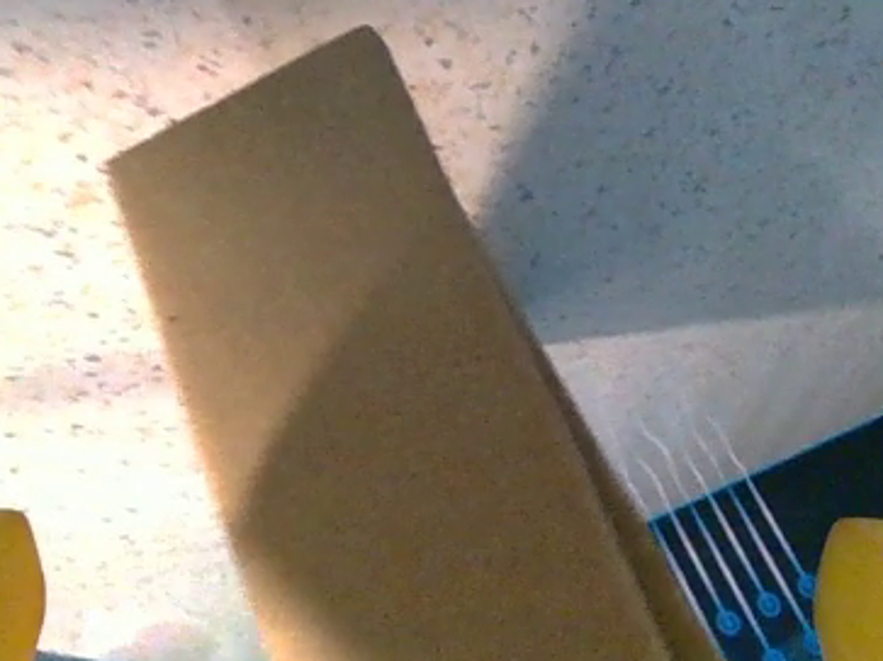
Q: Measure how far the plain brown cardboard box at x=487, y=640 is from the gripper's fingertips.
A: 0.4 inches
